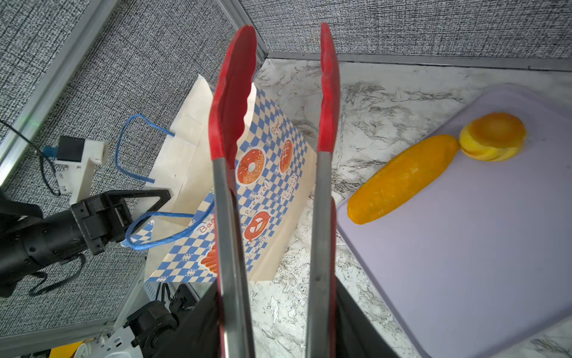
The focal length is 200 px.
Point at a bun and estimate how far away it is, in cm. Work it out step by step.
Pixel: (492, 136)
Edge pixels: (492, 112), (492, 161)
Span in the image = 161 - 112 = 49 px
Physical span ≈ 7.4 cm
Distance from the camera = focal length · physical span / span in the image = 200 · 7.4 / 49 = 30.2 cm
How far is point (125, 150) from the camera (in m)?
0.56
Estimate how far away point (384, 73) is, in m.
0.48
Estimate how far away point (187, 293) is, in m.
0.54
